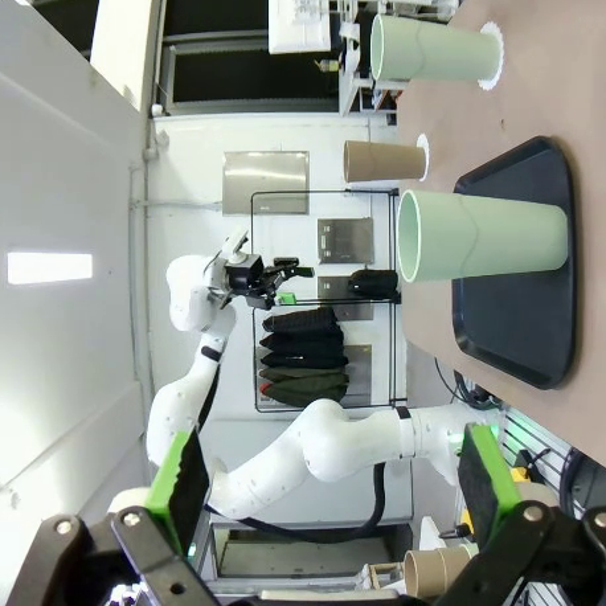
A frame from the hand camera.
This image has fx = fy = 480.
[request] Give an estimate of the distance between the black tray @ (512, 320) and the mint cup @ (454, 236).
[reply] 21.0 cm.
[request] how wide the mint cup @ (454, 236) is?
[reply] 7.2 cm.
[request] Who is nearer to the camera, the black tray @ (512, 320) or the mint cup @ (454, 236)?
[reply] The mint cup.
